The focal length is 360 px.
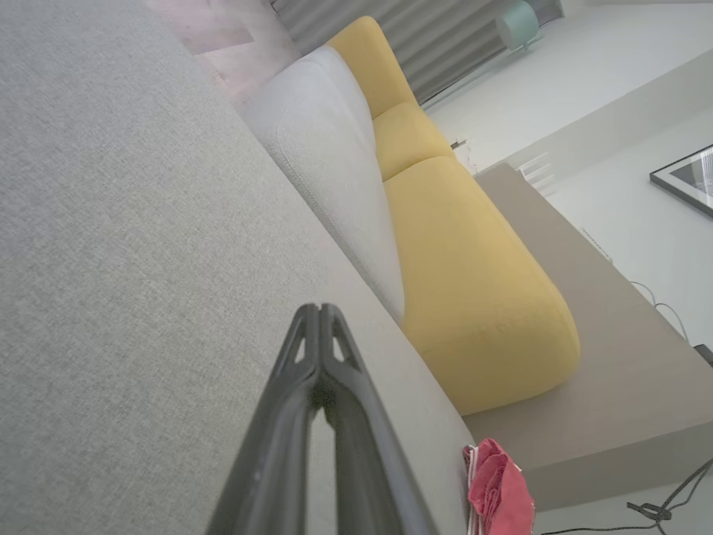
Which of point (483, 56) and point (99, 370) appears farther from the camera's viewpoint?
point (483, 56)

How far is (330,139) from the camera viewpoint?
2.859 ft

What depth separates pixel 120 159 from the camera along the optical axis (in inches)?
8.61

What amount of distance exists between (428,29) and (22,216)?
385.7 cm

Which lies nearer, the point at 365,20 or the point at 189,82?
the point at 189,82

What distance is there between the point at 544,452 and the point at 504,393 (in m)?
0.151

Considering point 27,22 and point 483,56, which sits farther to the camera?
point 483,56

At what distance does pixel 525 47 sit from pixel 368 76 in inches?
55.54

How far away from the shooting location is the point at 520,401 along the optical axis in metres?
0.980

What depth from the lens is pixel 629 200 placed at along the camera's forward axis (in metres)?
1.696

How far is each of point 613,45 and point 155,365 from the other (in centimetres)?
303.3

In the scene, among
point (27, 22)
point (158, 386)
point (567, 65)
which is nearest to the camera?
point (158, 386)

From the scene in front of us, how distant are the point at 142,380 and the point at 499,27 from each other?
3.654 m

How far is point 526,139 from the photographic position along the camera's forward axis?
6.613 feet

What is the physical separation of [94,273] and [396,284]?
30.04 inches

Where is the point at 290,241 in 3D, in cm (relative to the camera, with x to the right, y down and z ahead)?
(-6.9, -2.8, 37.9)

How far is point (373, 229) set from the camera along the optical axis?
33.66 inches

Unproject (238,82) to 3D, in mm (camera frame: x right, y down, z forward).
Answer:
(-513, -808, 1562)

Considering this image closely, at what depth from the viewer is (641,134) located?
192.8 cm

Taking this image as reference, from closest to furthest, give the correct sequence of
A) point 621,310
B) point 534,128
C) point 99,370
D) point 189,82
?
1. point 99,370
2. point 189,82
3. point 621,310
4. point 534,128

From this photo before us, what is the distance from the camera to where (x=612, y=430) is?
2.719ft

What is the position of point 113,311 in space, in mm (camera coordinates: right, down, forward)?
(-125, 22, 172)

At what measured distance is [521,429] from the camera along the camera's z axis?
922 mm
